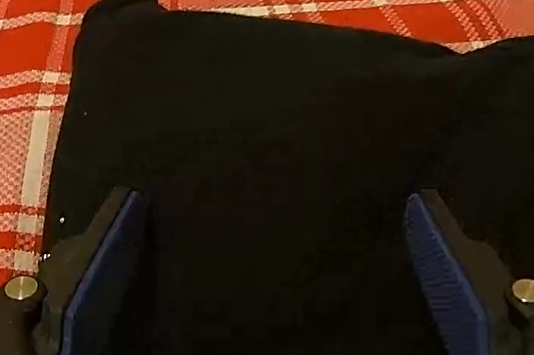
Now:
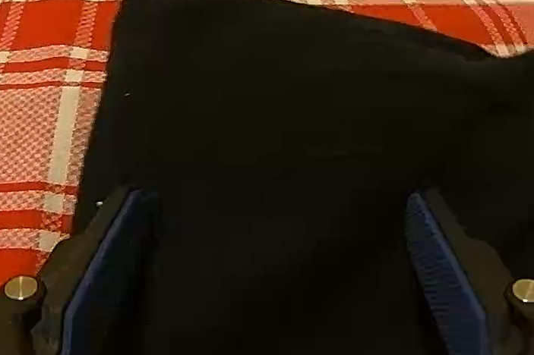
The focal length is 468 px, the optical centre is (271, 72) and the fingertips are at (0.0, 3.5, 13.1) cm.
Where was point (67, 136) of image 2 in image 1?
[39, 160]
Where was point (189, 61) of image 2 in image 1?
[149, 82]
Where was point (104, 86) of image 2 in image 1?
[65, 110]
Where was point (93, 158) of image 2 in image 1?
[58, 180]
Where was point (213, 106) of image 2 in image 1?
[171, 125]
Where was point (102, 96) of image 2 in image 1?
[63, 120]
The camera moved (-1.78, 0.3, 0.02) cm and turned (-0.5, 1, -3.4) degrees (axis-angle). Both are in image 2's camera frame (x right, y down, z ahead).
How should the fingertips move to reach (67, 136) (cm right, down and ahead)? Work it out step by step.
Same point in image 1: (39, 160)
Lens distortion: too large to triangulate
Depth by eye ~ 15.7 cm
Right of the camera ~ -7.4 cm
Down from the camera ~ 2.3 cm
Offset = (right, down, depth) - fingertips = (-7.4, 2.3, 15.7) - (0.0, 3.5, 13.1) = (-7.4, -1.2, 2.6) cm
If I closed now, would that point be between the fingertips? no
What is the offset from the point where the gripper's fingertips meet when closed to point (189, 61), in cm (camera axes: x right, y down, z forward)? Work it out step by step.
Same point in image 1: (149, 82)
Lens distortion: small
Without the rotation = (149, 82) rotated by (0.5, -1, 3.4) degrees = (140, 70)
Disparity in x = 140 - 189 = -49 px
Pixels from centre = 140 - 271 = -131 px
Depth = (focal length * move right - pixels from centre * move ahead) / disparity = (468 * (-1.78) - (-131) * 0.02) / (-49) = (-833.04 - (-2.62)) / (-49) = -830.42 / (-49) = 16.9 cm
Right of the camera = (x - centre x) * depth / focal length = (189 - 271) * 16.9 / 468 = -3.0 cm
Down from the camera = (y - centre y) * depth / focal length = (61 - 72) * 16.9 / 468 = -0.4 cm
Offset = (right, down, depth) - fingertips = (-3.0, -0.4, 16.9) - (0.0, 3.5, 13.1) = (-3.0, -3.9, 3.8) cm
If I closed now, would that point be between the fingertips? no
